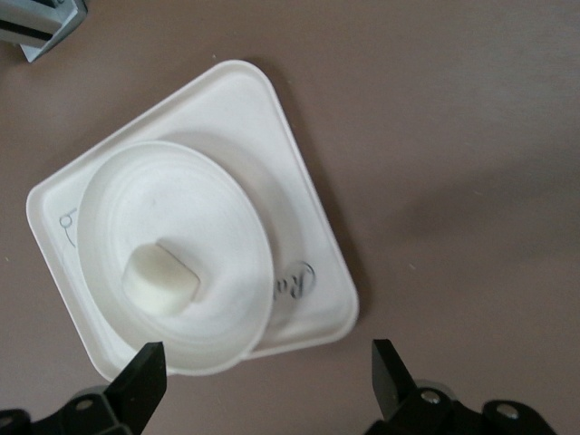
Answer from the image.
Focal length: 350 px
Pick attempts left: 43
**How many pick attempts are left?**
There are 43 pick attempts left.

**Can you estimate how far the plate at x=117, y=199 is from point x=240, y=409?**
0.230m

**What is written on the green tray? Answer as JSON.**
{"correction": "The tray is white, not green.", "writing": "dark lettering, partly hidden by the round dish"}

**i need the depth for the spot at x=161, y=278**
0.307m

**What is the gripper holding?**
Nothing, it's empty.

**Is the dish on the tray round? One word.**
Yes

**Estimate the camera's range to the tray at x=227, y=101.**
0.267m

